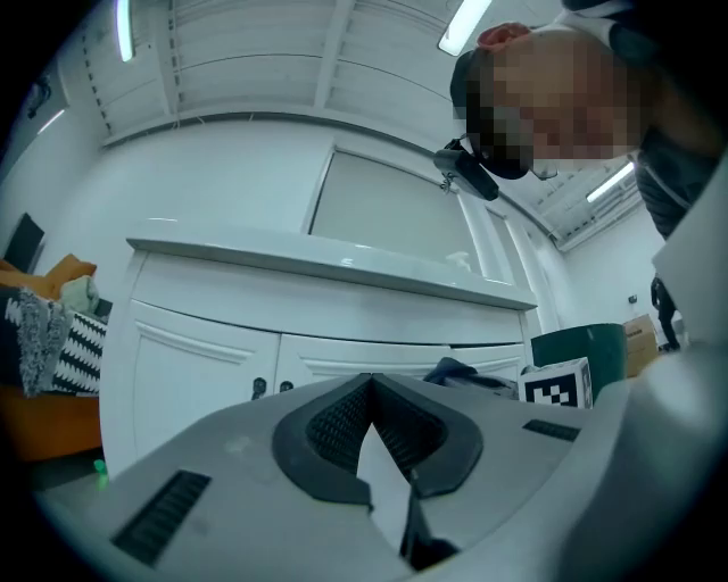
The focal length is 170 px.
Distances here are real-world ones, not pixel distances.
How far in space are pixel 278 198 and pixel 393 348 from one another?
102.4 cm

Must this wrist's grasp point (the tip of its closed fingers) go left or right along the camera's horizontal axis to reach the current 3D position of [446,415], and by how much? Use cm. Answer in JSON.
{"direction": "right", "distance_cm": 2.5}

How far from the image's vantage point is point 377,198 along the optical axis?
1.360 meters

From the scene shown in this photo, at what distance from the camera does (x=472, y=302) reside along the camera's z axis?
35.3 centimetres

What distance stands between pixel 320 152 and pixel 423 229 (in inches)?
42.36

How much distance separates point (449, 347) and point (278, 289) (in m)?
0.310

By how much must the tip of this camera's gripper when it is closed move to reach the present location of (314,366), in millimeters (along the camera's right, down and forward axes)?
(-81, 52, 109)

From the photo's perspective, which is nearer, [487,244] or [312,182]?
[312,182]

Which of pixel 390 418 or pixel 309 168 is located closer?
pixel 390 418

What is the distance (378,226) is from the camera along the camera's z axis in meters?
1.236

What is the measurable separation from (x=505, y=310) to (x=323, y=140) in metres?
1.835

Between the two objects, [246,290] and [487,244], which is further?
[487,244]

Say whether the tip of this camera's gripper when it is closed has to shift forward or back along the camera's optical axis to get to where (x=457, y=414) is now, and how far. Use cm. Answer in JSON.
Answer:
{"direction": "back", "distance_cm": 5.2}

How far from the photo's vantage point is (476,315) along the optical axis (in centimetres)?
34.4

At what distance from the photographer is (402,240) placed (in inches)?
49.47

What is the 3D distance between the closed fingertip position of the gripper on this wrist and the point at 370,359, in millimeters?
144

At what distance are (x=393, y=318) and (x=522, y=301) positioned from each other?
0.385 m

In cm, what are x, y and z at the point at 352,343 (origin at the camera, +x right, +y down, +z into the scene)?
(-2.3, 7.9, 24.6)

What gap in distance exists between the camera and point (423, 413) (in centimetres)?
6.4

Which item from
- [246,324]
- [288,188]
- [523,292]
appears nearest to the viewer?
[246,324]

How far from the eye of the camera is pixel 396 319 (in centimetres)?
28.1

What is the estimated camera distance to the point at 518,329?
0.387 meters

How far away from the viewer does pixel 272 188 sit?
0.872m

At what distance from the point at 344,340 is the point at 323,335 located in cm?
3.1

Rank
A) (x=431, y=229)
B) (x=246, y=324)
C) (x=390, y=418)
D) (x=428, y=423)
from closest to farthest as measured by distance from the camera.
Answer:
1. (x=428, y=423)
2. (x=390, y=418)
3. (x=246, y=324)
4. (x=431, y=229)

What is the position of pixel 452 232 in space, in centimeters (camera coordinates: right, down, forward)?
(82.2, -56.4, 152.9)

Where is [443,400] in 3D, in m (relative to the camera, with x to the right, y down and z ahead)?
(0.036, 0.053, 0.070)
